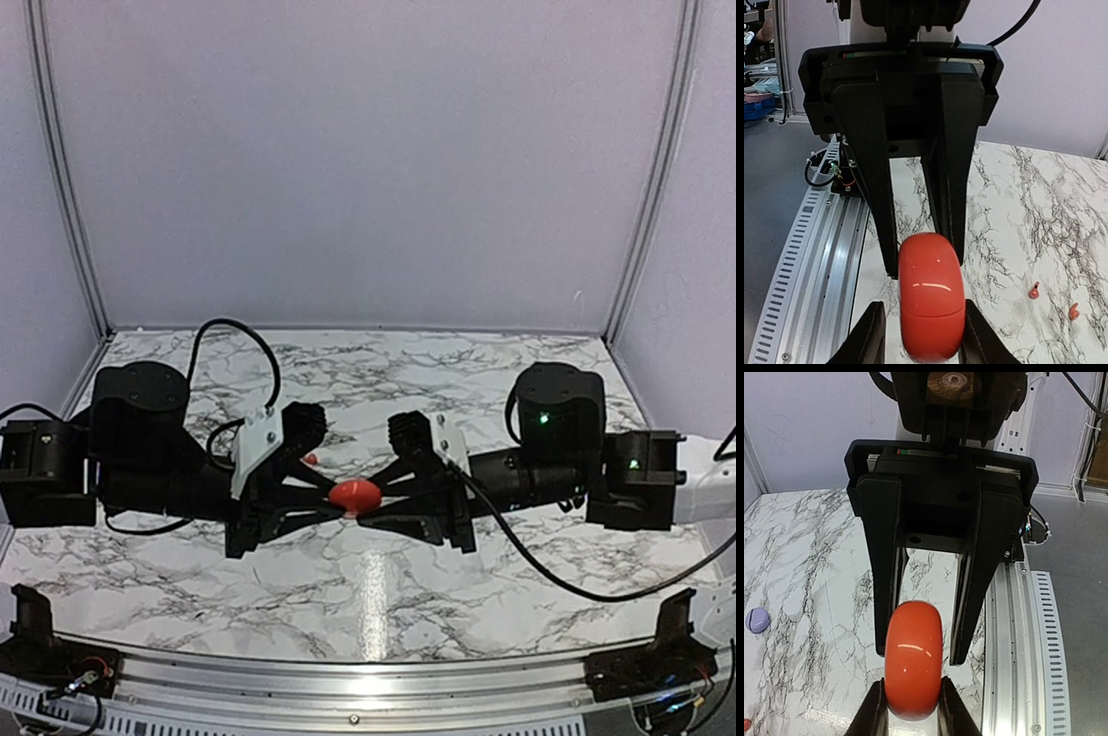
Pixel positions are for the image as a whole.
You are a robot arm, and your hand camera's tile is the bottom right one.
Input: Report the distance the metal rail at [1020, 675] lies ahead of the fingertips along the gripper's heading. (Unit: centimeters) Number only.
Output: 15.7
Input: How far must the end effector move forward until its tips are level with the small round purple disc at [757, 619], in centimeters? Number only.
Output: 25.5
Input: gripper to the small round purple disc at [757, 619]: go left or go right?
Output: left
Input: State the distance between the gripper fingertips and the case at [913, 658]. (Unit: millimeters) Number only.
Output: 25
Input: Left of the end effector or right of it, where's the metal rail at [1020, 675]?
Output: right
